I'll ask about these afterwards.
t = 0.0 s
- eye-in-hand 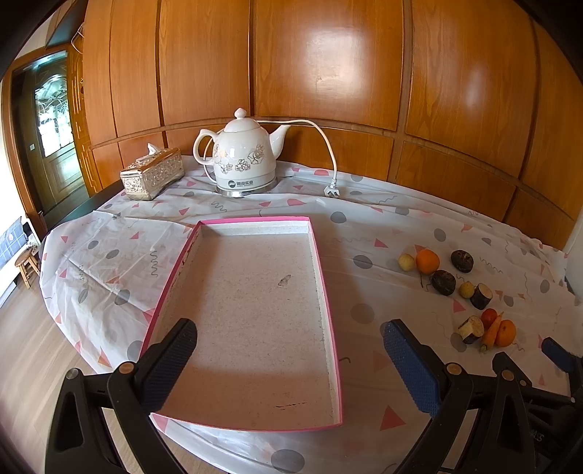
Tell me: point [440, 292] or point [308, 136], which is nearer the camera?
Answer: Point [440, 292]
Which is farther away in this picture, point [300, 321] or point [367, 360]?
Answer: Point [300, 321]
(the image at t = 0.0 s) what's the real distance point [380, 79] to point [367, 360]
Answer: About 53.5 centimetres
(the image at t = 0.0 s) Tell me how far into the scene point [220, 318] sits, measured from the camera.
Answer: About 23.9 centimetres
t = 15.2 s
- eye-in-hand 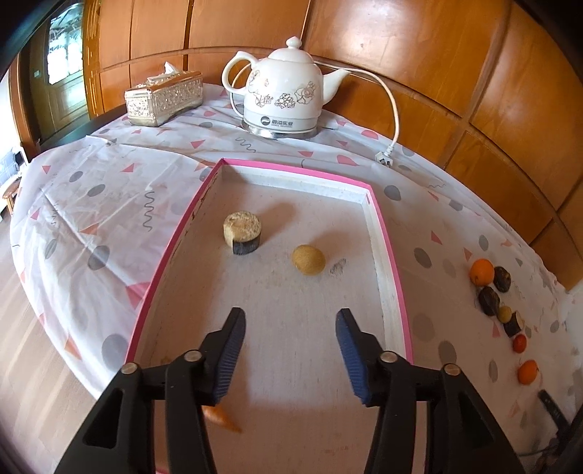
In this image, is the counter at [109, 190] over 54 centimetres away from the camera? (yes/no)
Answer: No
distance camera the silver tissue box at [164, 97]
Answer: About 32.6 centimetres
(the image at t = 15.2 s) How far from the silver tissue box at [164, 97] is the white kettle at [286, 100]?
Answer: About 26.7 centimetres
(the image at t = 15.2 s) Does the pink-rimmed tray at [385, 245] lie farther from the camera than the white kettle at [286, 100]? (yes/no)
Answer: No
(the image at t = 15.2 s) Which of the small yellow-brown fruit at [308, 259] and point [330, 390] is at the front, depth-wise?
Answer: Point [330, 390]
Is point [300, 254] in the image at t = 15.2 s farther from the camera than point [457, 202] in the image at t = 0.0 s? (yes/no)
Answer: No
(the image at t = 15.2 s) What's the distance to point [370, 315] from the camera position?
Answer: About 17.7 centimetres
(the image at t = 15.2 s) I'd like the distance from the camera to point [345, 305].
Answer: About 17.9 centimetres
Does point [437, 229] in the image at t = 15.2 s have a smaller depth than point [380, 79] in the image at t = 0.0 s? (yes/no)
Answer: Yes
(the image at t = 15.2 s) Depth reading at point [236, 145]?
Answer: About 31.2 centimetres
